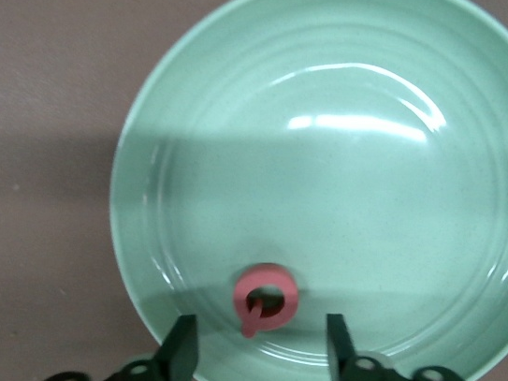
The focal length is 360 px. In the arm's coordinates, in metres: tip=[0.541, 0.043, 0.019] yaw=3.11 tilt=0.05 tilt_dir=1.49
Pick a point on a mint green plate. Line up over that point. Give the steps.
Mint green plate: at (350, 129)
Where the gripper would land: (262, 316)
Offset right in the image ≈ 0.043 m
Offset up in the image ≈ 0.089 m
Image right, in the arm's axes = (cos(yaw), sin(yaw)) = (cos(3.11), sin(3.11)) = (-1.000, 0.032)
Image up, in the arm's axes = (-sin(yaw), cos(yaw)) = (-0.032, -1.000)
Move = offset right · image right + offset up · image up = 0.043 · (-1.000, 0.032) + 0.089 · (-0.032, -1.000) = (-0.046, -0.088) m
New position = tip + move = (0.541, 0.043) + (-0.046, -0.088) = (0.495, -0.045) m
Length of the move = √((-0.046)² + (-0.088)²) = 0.099 m
Lined up before moving (within 0.02 m)? 0.099 ≥ 0.02, so no
